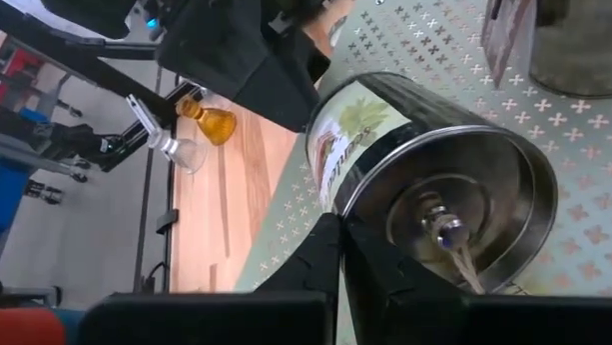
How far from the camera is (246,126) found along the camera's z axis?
1.890 ft

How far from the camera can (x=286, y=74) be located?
17.3 centimetres

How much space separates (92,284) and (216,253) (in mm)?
2329

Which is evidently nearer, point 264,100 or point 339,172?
point 339,172

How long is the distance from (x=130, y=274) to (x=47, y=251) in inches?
55.33

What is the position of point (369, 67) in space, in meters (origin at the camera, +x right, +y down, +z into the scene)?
(0.048, -0.079, 0.241)

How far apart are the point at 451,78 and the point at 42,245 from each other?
3.792 meters

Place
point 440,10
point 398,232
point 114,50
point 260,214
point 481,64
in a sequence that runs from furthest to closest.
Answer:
point 114,50, point 260,214, point 440,10, point 481,64, point 398,232

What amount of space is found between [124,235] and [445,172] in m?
2.570

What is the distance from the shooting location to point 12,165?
274.4cm

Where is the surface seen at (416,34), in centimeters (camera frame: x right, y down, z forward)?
(7.8, -9.7, 22.6)

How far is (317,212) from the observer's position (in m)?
0.227

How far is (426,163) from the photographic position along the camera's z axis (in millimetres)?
107

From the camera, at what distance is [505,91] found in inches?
6.98

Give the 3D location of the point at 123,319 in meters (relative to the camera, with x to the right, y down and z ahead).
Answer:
(-0.019, 0.015, 0.034)

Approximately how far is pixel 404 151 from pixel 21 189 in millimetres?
3642

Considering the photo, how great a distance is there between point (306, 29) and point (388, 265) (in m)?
0.579

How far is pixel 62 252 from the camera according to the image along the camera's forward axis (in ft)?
8.862

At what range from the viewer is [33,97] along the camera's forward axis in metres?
3.069

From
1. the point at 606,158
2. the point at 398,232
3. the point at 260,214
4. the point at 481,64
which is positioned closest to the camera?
the point at 398,232

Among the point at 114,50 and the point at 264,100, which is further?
the point at 114,50

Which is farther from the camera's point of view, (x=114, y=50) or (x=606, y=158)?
(x=114, y=50)

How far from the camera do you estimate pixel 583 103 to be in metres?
0.155
